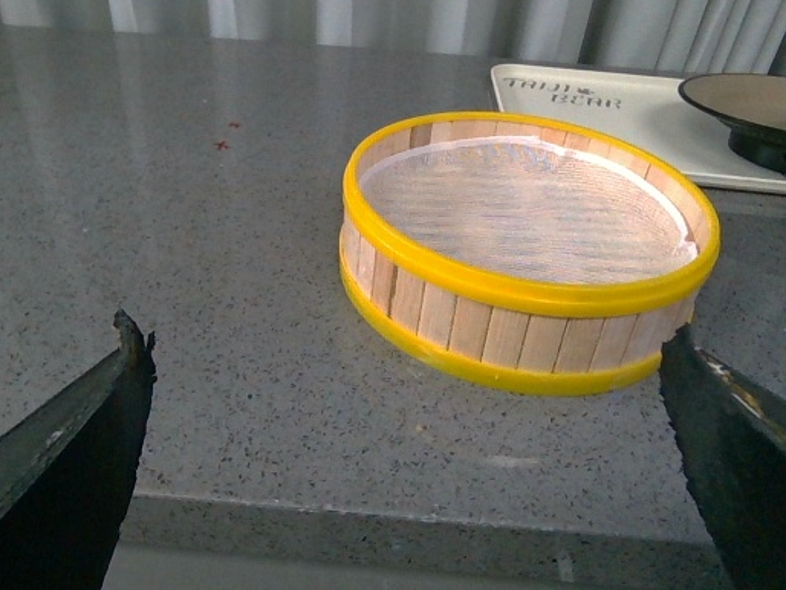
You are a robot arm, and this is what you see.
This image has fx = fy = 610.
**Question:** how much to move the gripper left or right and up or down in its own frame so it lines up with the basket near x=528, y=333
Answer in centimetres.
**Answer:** 7.8cm to the right / 11.8cm down

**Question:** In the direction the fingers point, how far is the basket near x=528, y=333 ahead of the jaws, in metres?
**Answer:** 0.151m

